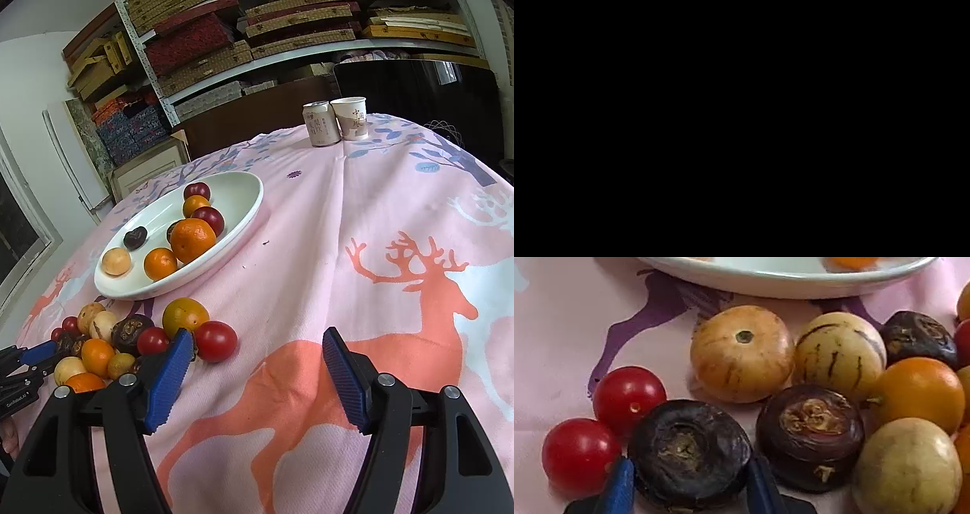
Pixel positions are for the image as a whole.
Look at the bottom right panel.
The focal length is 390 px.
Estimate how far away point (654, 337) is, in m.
0.198
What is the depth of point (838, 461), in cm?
12.3
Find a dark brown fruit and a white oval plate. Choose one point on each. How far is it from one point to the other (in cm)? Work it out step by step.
Dark brown fruit: pixel (688, 457), depth ≈ 11.7 cm
White oval plate: pixel (758, 271), depth ≈ 17.0 cm
Difference in the image plane ≈ 7.8 cm
Depth difference = 17.0 − 11.7 = 5.3 cm
Straight-line distance = √(difference in the image plane² + depth difference²) = √(7.8² + 5.3²) = 9.4 cm
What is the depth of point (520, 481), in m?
0.141
